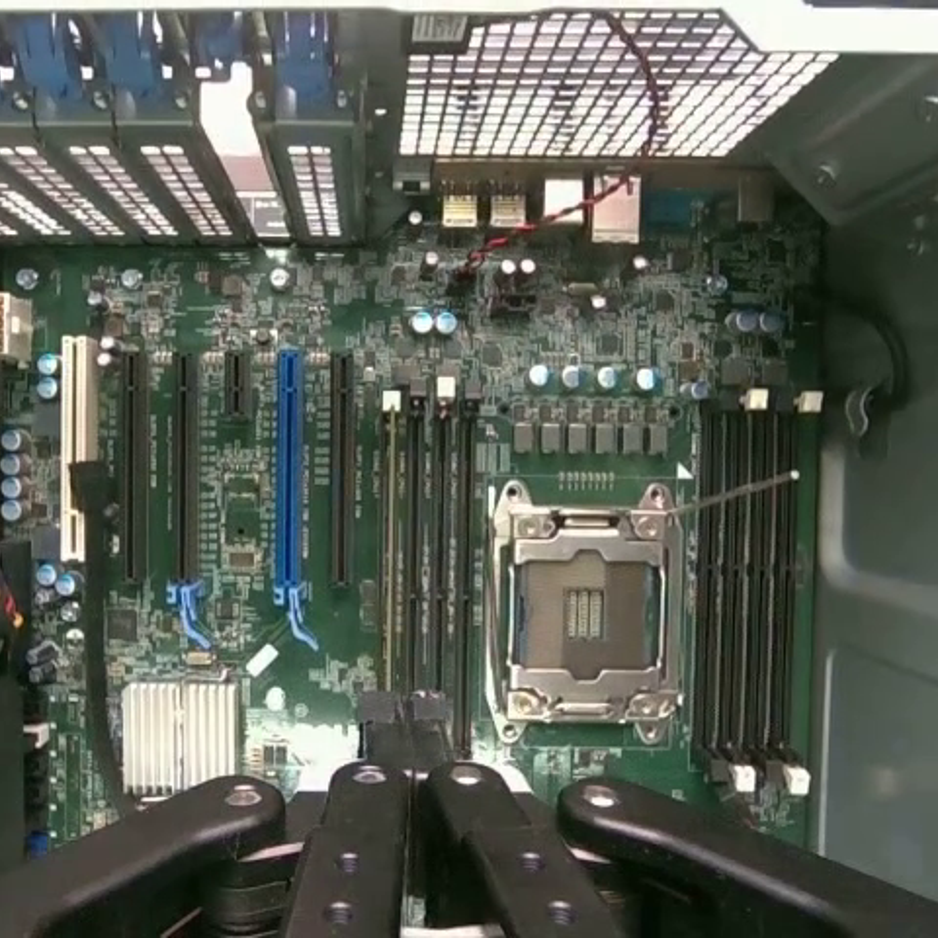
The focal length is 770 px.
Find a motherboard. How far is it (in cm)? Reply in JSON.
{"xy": [413, 464], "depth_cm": 29.6}
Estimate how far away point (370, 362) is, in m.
0.30
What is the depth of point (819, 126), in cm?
22.0
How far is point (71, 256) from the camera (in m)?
0.30
